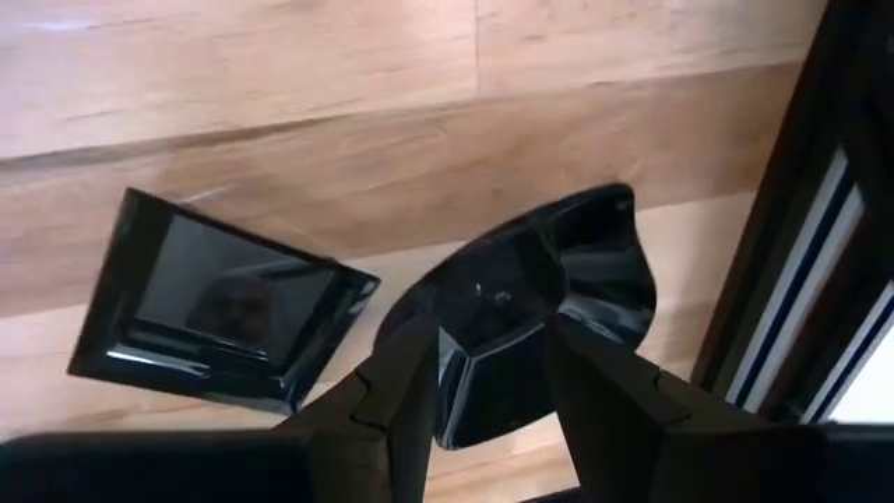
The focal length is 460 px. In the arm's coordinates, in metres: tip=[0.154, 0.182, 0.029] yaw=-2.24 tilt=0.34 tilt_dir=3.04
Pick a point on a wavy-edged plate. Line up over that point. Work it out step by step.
Wavy-edged plate: at (601, 273)
Spot straight below the gripper: (463, 227)
Gap right in the picture ≈ 0.048 m
Gap up in the picture ≈ -0.021 m
Picture right, in the arm's axes = (cos(yaw), sin(yaw)) = (cos(-2.24), sin(-2.24)) = (-0.620, -0.784)
Picture up, in the arm's axes = (-sin(yaw), cos(yaw)) = (0.784, -0.620)
Move = gap right · picture right + gap up · picture up = 0.048 · (-0.620, -0.784) + (-0.021) · (0.784, -0.620) = (-0.046, -0.025) m
New position = tip + move = (0.154, 0.182) + (-0.046, -0.025) = (0.108, 0.157) m
Distance to move = √((-0.046)² + (-0.025)²) = 0.052 m
Lined up before moving (within 0.02 m)? 0.052 ≥ 0.02, so no
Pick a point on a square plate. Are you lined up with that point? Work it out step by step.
Square plate: at (224, 301)
Spot straight below the gripper: (463, 227)
Gap right in the picture ≈ -0.074 m
Gap up in the picture ≈ -0.011 m
Picture right, in the arm's axes = (cos(yaw), sin(yaw)) = (cos(-2.24), sin(-2.24)) = (-0.620, -0.784)
Picture up, in the arm's axes = (-sin(yaw), cos(yaw)) = (0.784, -0.620)
Move = gap right · picture right + gap up · picture up = -0.074 · (-0.620, -0.784) + (-0.011) · (0.784, -0.620) = (0.037, 0.065) m
New position = tip + move = (0.154, 0.182) + (0.037, 0.065) = (0.191, 0.247) m
Distance to move = √(0.037² + 0.065²) = 0.075 m
Lined up (within 0.02 m)? 0.075 ≥ 0.02, so no
